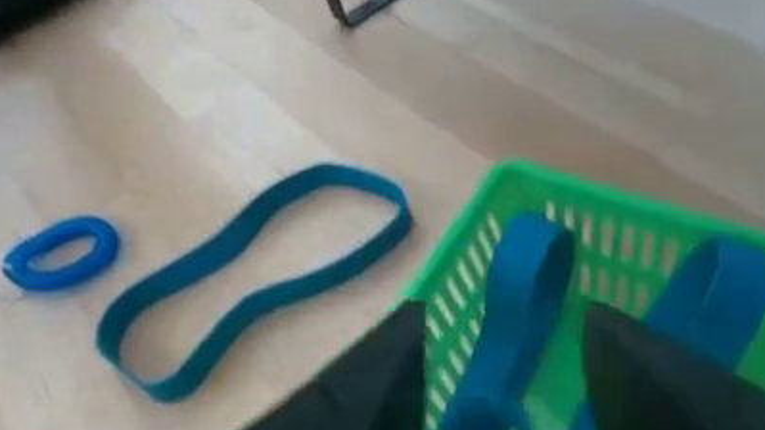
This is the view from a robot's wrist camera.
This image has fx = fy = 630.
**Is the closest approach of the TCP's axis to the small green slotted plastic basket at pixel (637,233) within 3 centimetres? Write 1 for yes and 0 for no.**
0

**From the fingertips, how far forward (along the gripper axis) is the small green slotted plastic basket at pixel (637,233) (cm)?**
9.2 centimetres

